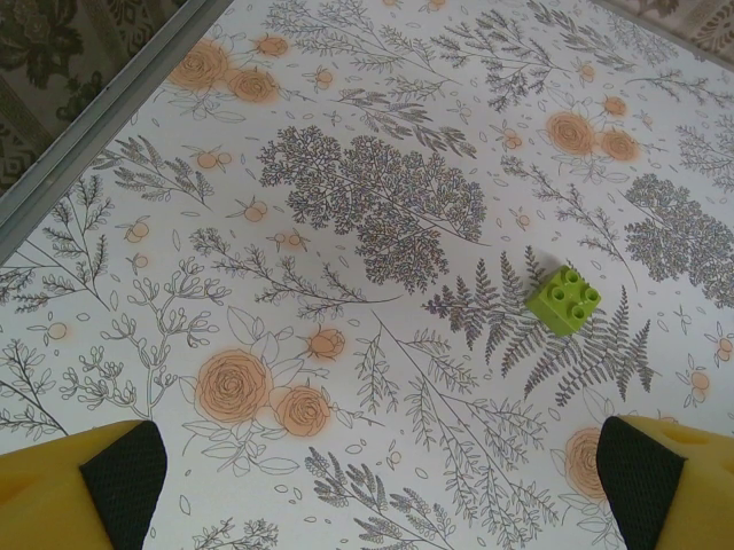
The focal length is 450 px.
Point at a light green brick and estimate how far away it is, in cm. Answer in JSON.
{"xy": [563, 300], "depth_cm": 27.2}
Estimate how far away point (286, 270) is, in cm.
27.0
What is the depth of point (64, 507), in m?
0.066
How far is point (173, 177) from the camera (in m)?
0.278
